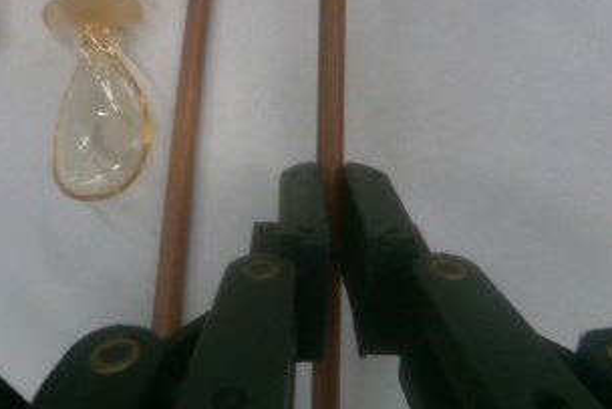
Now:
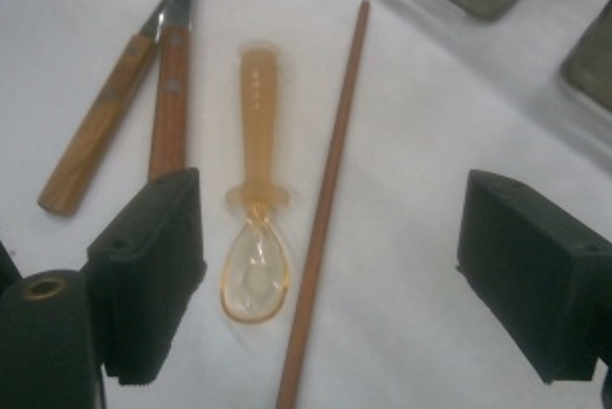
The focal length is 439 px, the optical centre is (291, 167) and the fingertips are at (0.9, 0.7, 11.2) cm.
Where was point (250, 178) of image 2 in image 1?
out of view
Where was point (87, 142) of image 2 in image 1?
out of view
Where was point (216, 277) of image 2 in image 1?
[48, 140]
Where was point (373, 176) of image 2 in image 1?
out of view
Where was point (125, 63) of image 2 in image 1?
out of view
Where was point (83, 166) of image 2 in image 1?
out of view
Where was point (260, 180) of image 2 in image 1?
out of view
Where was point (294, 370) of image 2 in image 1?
[175, 247]
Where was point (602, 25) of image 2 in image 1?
out of view
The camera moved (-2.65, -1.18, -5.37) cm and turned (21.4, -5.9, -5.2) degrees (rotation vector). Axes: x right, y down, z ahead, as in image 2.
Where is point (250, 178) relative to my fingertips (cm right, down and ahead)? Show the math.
Same point in image 1: out of view, so can't triangulate
Depth by eye ~ 19.2 cm
Right of the camera = (x - centre x) * depth / focal length = (250 - 291) * 19.2 / 439 = -1.8 cm
Down from the camera = (y - centre y) * depth / focal length = (178 - 167) * 19.2 / 439 = 0.5 cm
From the fingertips = (right, down, depth) - fingertips = (-1.8, 0.5, 19.2) - (0.9, 0.7, 11.2) = (-2.7, -0.2, 8.0) cm
Between the fingers? no
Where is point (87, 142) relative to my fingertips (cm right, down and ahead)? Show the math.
Same point in image 1: out of view, so can't triangulate
Depth by eye ~ 20.6 cm
Right of the camera = (x - centre x) * depth / focal length = (87 - 291) * 20.6 / 439 = -9.6 cm
Down from the camera = (y - centre y) * depth / focal length = (142 - 167) * 20.6 / 439 = -1.2 cm
From the fingertips = (right, down, depth) - fingertips = (-9.6, -1.2, 20.6) - (0.9, 0.7, 11.2) = (-10.5, -1.9, 9.4) cm
Between the fingers? no
